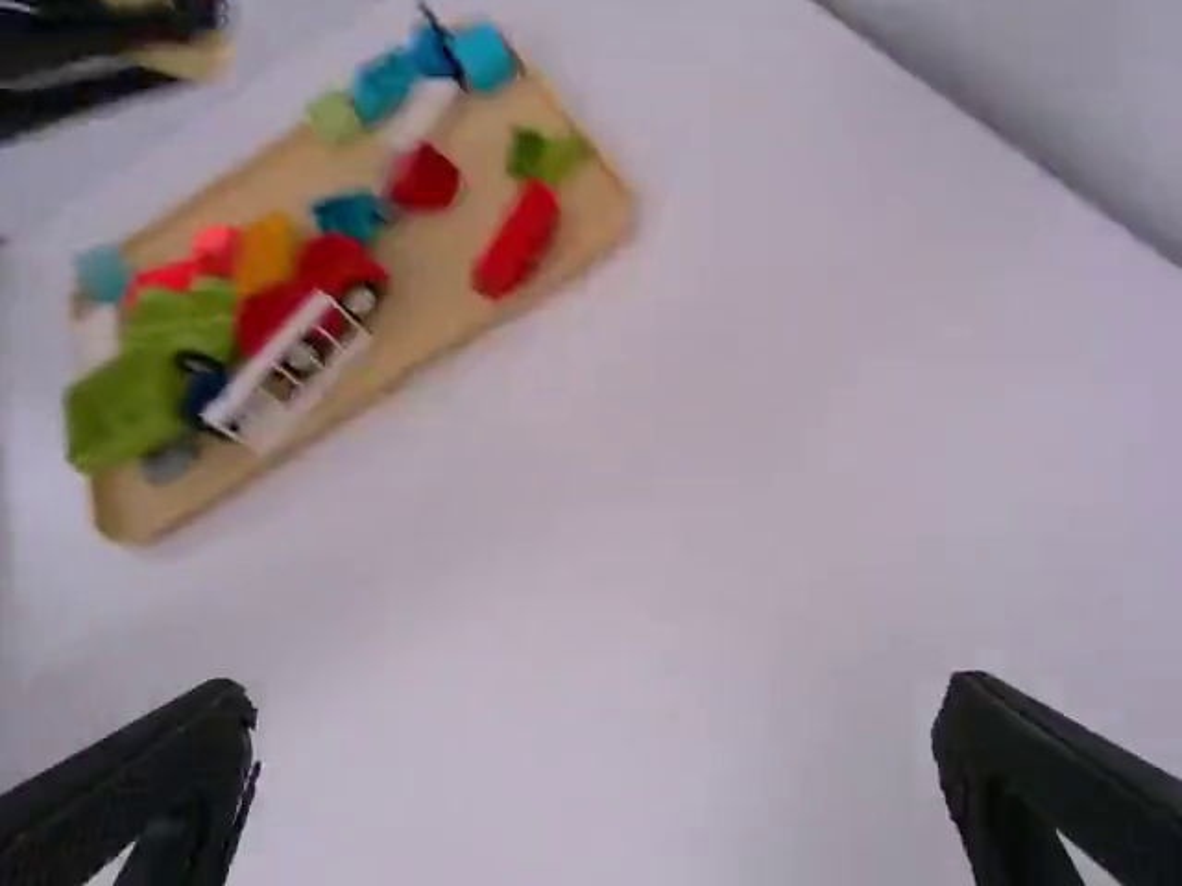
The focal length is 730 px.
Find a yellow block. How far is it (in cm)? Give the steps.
Pixel: (268, 248)
Edges: (235, 267), (299, 235)
Size in pixels = sqrt((299 - 235)^2 + (267 - 235)^2) = 72 px
True size ≈ 4.7 cm
Depth = focal length * true size / size in pixels = 730 * 4.7 / 72 = 47.7 cm
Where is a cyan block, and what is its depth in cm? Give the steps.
Pixel: (104, 275)
Edges: (89, 251), (119, 300)
Size in pixels = sqrt((119 - 89)^2 + (300 - 251)^2) = 57 px
True size ≈ 4.1 cm
Depth = focal length * true size / size in pixels = 730 * 4.1 / 57 = 52.5 cm
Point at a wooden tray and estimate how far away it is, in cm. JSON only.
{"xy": [433, 312], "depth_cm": 43.6}
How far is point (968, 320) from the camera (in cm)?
33.7
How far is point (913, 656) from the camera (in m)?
0.285
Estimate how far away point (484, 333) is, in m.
0.421
